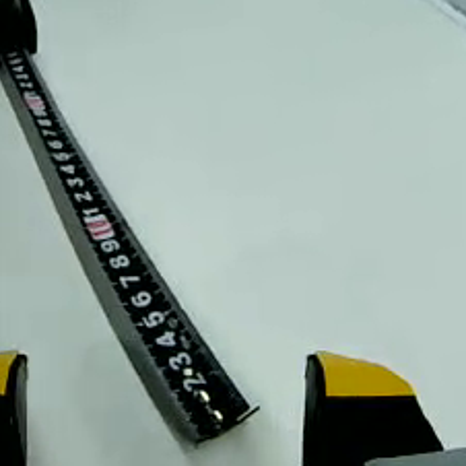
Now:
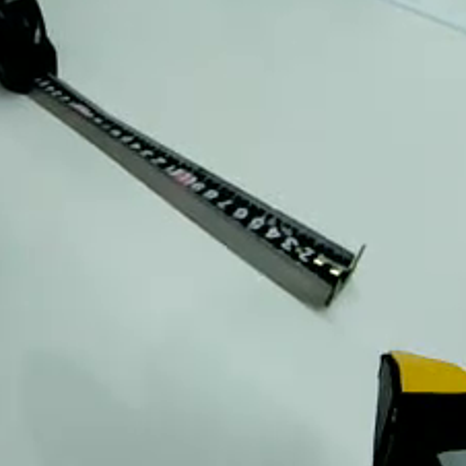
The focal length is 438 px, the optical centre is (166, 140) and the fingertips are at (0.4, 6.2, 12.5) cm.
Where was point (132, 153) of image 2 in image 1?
[59, 178]
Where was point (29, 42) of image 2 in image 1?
[7, 7]
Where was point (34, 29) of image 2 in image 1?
out of view
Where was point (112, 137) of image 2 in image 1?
[48, 149]
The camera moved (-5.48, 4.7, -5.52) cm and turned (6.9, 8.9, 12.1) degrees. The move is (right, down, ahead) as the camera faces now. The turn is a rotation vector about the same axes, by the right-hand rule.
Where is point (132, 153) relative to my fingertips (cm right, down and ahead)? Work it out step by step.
Same point in image 1: (59, 178)
Lens distortion: small
With the camera's turn undone = (59, 178) rotated by (-6.9, -8.9, -12.1) degrees = (-2, 266)
Disparity in x = -2 − 132 = -134 px
Pixels from centre = -2 − 166 = -168 px
Depth = (focal length × move right − pixels from centre × move ahead) ÷ disparity = (438 × (-5.48) − (-168) × (-5.52)) ÷ (-134) = (-2400.24 − 927.36) ÷ (-134) = -3327.6 ÷ (-134) = 24.8 cm
Right of the camera = (x − centre x) × depth ÷ focal length = (132 − 166) × 24.8 ÷ 438 = -1.9 cm
Down from the camera = (y − centre y) × depth ÷ focal length = (153 − 140) × 24.8 ÷ 438 = 0.7 cm
Offset = (right, down, depth) − fingertips = (-1.9, 0.7, 24.8) − (0.4, 6.2, 12.5) = (-2.3, -5.5, 12.3) cm
Between the fingers? no
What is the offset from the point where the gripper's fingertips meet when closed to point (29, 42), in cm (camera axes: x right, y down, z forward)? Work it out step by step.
Same point in image 1: (7, 7)
Lens distortion: significant, but it mostly cancels in the depth
With the camera's turn undone = (7, 7) rotated by (-6.9, -8.9, -12.1) degrees = (-90, 100)
Disparity in x = -90 − 29 = -119 px
Pixels from centre = -90 − 166 = -256 px
Depth = (focal length × move right − pixels from centre × move ahead) ÷ disparity = (438 × (-5.48) − (-256) × (-5.52)) ÷ (-119) = (-2400.24 − 1413.12) ÷ (-119) = -3813.36 ÷ (-119) = 32.0 cm
Right of the camera ≈ -10.5 cm
Down from the camera ≈ -7.6 cm
Offset = (right, down, depth) − fingertips = (-10.5, -7.6, 32.0) − (0.4, 6.2, 12.5) = (-10.9, -13.8, 19.5) cm
Between the fingers? no
